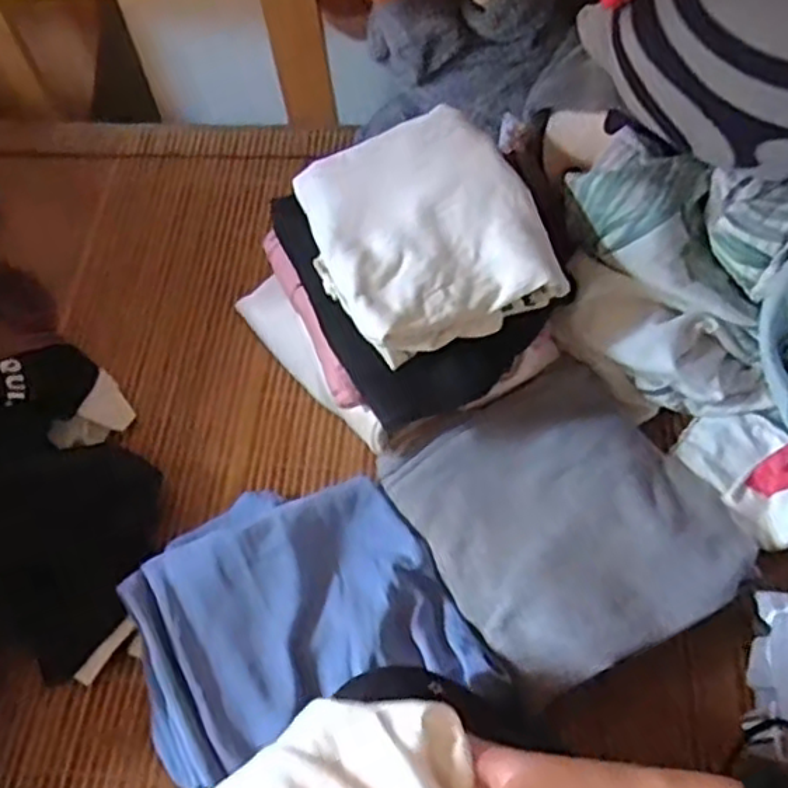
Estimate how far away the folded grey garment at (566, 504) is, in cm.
67.2
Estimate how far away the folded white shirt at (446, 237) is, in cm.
68.7
